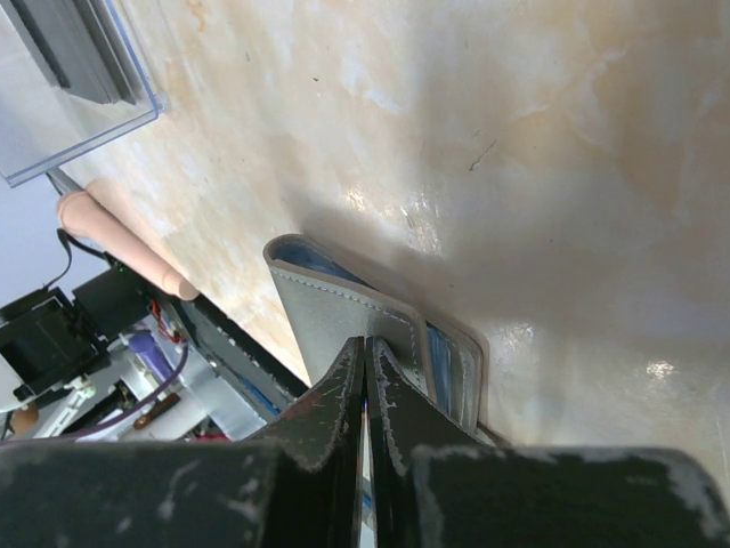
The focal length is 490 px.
Q1. camera to the surface at (645, 177) distance pls
Report lengths in centimeters. No need to be exact. Spell it out.
A1. seven centimetres

Q2. depth check: the surface at (191, 232) beyond the surface at (668, 333)? Reply YES or NO.
A2. YES

Q3. Tell me which of the surface at (541, 239) and the surface at (167, 274) is more distant from the lens.
A3. the surface at (167, 274)

Q4. Need to know the nearer one: the surface at (130, 117) or the surface at (357, 289).
A4. the surface at (357, 289)

